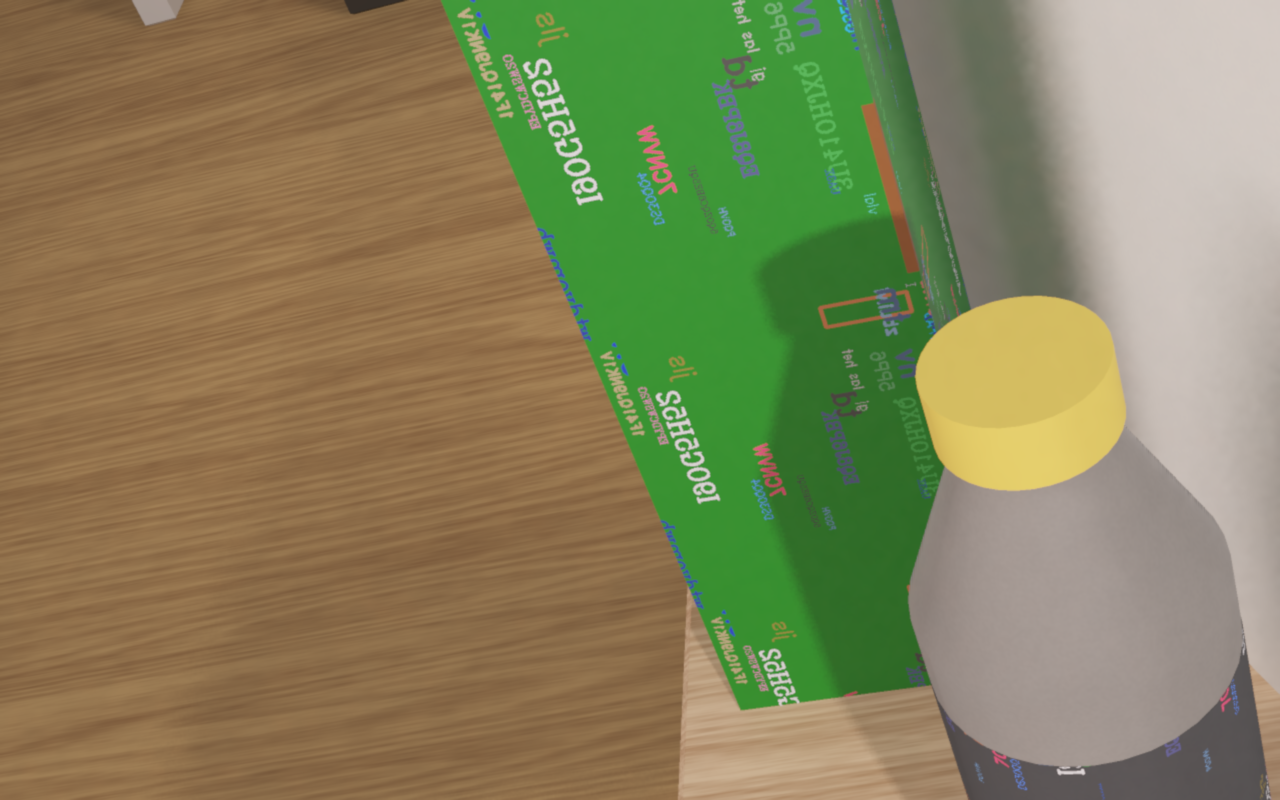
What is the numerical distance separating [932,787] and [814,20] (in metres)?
0.19

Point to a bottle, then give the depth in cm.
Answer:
[1072,579], 29.9 cm

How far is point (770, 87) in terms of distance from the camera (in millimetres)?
356

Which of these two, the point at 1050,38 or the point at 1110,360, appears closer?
the point at 1110,360

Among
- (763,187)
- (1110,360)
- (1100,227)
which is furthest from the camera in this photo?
(1100,227)

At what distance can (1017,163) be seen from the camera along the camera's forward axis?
1.394ft

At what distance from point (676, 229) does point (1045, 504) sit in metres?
0.11

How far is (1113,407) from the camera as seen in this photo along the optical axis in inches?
11.44

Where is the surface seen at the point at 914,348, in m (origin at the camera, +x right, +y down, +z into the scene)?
(0.056, -0.010, 0.394)

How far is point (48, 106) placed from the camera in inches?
100.42

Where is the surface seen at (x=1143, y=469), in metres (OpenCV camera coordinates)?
(0.079, 0.011, 0.303)

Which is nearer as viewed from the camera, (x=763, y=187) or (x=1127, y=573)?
(x=1127, y=573)

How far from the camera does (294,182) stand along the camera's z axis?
7.209ft

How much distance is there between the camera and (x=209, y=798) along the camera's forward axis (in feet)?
4.95

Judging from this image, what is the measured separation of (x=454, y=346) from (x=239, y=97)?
703 mm

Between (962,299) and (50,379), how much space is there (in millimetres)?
1731

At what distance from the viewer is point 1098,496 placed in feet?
0.97

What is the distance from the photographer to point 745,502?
1.402 ft
